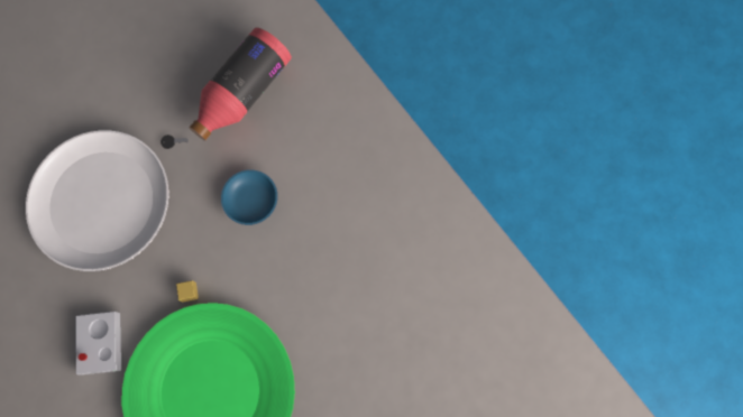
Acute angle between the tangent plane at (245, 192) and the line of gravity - 88 degrees
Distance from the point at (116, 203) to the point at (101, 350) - 0.20 m
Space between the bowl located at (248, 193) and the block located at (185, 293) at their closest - 0.10 m
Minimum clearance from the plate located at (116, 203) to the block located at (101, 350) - 0.06 m
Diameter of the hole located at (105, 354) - 0.02 m
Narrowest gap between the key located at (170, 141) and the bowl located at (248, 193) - 0.09 m
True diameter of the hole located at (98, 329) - 0.03 m
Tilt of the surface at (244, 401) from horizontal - 0 degrees
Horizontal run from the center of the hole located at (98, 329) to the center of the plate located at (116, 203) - 0.18 m
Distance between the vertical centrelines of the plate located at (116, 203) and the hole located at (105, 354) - 0.21 m
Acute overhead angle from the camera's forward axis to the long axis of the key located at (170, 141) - 86 degrees
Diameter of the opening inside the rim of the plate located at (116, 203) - 0.20 m
